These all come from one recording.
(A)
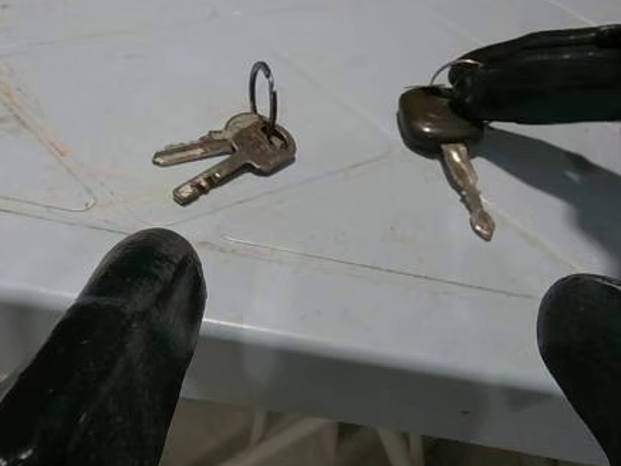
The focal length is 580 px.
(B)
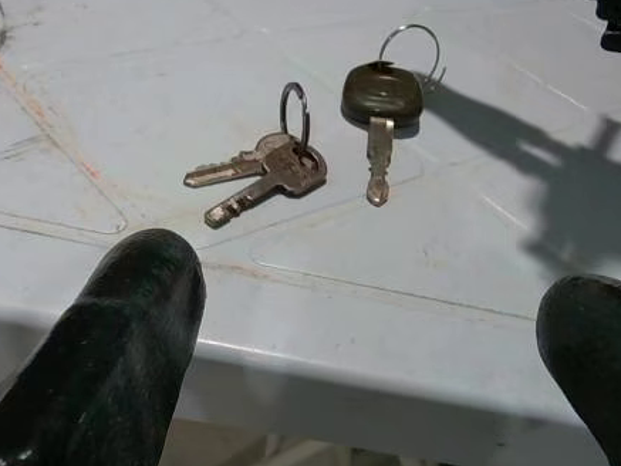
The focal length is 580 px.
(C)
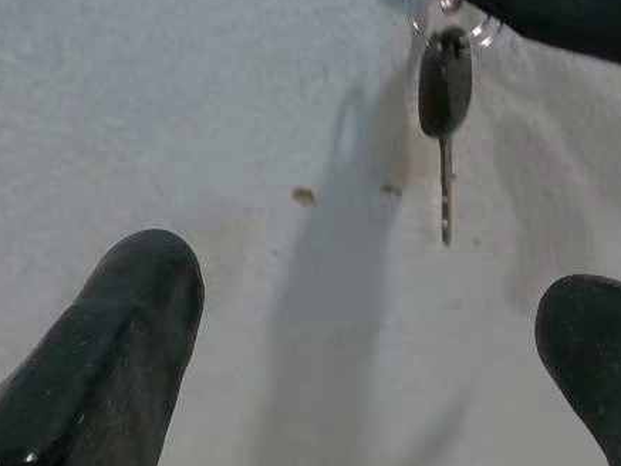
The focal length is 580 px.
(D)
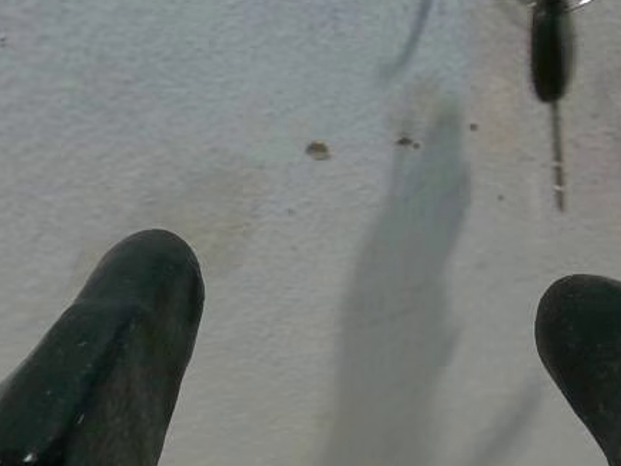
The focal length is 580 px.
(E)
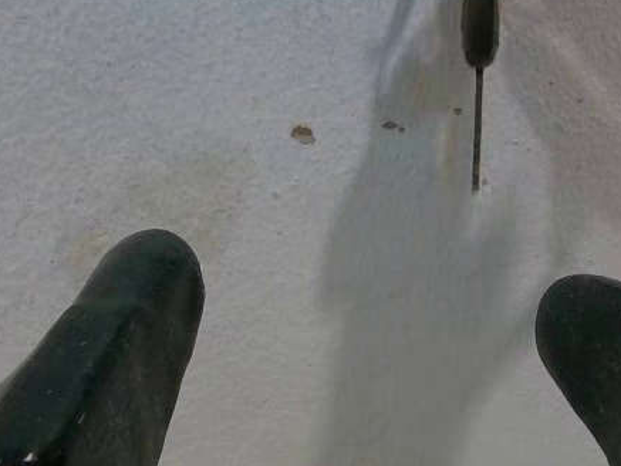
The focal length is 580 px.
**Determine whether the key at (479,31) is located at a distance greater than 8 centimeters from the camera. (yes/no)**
yes

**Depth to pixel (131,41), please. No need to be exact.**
19 centimeters, roughly.

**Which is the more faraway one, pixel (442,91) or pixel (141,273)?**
Pixel (442,91), it's more distant.

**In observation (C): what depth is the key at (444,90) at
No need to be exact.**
Maybe 18 centimeters.

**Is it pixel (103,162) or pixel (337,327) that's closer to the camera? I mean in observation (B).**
Pixel (337,327) is closer.

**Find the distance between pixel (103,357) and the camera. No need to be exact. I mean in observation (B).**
Pixel (103,357) sits about 7 centimeters away.

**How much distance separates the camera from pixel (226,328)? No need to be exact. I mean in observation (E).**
24 centimeters from the camera.

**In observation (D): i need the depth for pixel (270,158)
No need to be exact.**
That's 21 centimeters.

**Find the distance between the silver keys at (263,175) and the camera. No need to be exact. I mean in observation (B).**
About 20 centimeters from the camera.

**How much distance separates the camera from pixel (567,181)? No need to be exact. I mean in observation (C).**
I'd estimate 24 centimeters.

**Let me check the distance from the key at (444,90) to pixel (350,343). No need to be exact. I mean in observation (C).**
~12 centimeters

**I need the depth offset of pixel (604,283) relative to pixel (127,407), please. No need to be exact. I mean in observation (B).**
2 centimeters.

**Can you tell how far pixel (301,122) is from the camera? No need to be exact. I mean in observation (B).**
I'd estimate 23 centimeters.

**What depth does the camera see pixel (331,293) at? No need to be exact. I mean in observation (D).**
About 24 centimeters from the camera.

